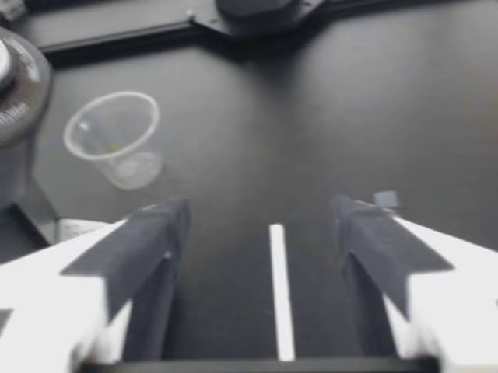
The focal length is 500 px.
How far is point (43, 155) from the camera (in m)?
0.57
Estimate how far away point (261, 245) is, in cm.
45.0
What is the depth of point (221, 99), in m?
0.58
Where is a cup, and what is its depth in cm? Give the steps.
Location: (110, 132)
Endpoints: (110, 94), (114, 184)
Size in the image = sqrt((114 - 110)^2 + (184 - 94)^2) = 90 px
Physical size: about 9.3 cm
Depth = focal length * physical size / size in the image = 500 * 9.3 / 90 = 51.7 cm
